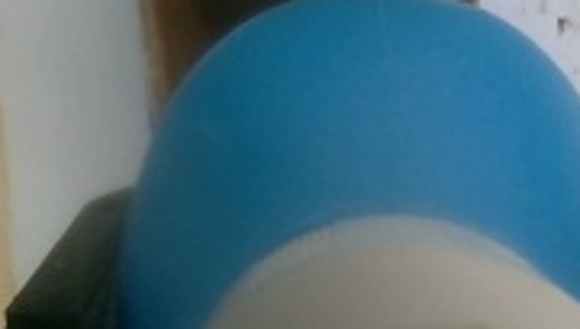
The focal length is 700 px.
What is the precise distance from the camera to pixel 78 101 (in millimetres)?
388

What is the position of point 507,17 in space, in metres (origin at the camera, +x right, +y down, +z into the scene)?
(0.112, -0.076, 0.367)

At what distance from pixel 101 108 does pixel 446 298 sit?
35.6cm

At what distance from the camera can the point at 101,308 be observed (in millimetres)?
75

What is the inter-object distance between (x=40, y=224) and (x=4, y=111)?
0.219ft

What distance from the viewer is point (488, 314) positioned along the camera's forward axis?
53mm

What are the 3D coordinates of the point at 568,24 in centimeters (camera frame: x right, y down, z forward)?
(14.4, -7.2, 36.6)

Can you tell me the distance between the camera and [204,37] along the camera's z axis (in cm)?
28.9

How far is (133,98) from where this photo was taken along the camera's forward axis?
0.386 meters

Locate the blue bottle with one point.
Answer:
(378,146)

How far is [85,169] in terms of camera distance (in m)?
0.393

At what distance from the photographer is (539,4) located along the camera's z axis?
36.5cm

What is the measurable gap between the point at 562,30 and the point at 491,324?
34.8 cm

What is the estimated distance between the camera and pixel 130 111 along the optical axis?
1.269 feet

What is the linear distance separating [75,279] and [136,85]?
318 mm
